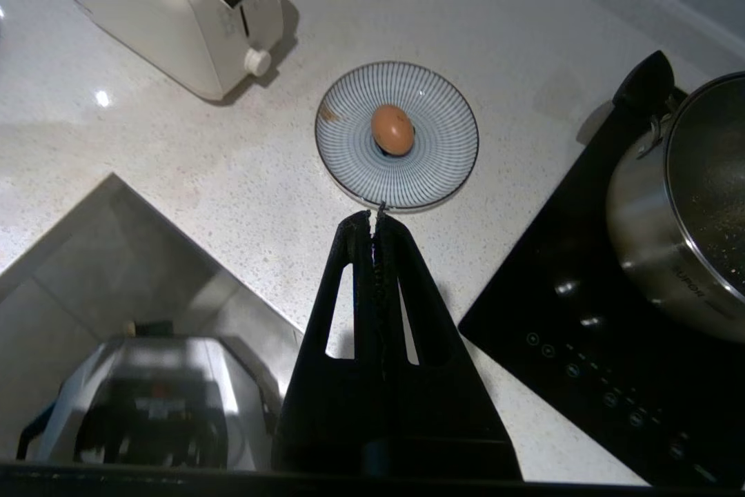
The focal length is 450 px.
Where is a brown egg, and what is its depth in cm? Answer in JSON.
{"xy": [392, 125], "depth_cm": 47.5}
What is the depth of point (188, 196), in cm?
48.7
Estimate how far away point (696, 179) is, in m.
0.487
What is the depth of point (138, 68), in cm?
52.8
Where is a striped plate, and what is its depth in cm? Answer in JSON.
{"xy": [410, 181], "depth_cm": 49.9}
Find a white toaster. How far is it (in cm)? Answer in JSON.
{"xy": [207, 39], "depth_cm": 41.3}
